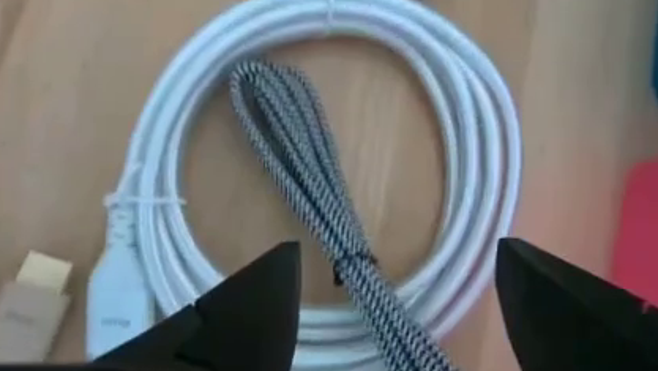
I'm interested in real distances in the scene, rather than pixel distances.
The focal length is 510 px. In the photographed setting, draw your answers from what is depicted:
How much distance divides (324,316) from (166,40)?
0.374 feet

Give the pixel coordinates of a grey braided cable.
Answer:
(313, 185)

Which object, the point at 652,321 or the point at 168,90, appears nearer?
the point at 652,321

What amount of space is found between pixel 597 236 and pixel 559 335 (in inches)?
5.78

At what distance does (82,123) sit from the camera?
178 mm

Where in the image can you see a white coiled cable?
(482,155)

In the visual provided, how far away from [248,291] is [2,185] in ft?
0.437

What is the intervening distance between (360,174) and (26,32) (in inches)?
5.04

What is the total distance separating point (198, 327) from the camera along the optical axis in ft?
0.220

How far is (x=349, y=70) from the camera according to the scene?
198 millimetres

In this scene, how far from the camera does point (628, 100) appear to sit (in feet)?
0.716

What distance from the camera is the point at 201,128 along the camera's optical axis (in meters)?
0.184

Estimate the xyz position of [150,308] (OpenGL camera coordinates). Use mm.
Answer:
(-56, -38, -162)

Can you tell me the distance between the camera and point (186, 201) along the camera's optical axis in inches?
7.08

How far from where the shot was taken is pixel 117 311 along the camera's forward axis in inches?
6.31

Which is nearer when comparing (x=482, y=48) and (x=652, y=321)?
(x=652, y=321)

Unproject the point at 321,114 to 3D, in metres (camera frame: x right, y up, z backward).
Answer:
(-0.003, 0.025, -0.181)

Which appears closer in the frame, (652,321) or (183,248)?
(652,321)

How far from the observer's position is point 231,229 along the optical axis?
0.181m
